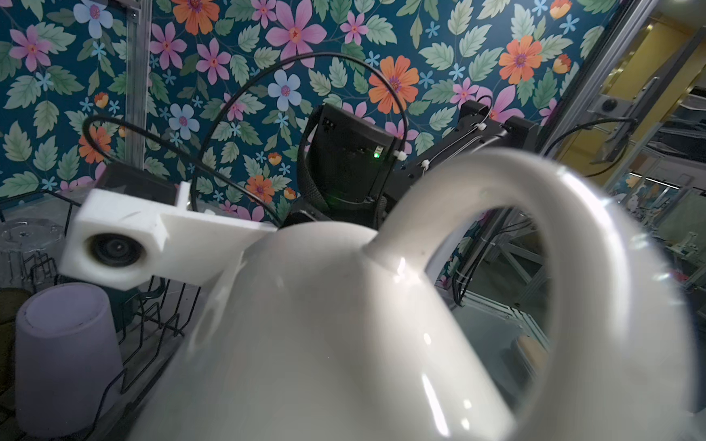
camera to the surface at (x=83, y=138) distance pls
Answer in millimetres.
594
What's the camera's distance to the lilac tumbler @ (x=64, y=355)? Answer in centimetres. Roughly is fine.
22
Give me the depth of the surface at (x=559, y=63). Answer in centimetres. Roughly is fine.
64
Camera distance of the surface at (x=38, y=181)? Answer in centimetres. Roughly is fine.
53
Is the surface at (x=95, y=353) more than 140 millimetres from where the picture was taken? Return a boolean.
true
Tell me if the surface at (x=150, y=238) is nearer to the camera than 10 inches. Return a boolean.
true
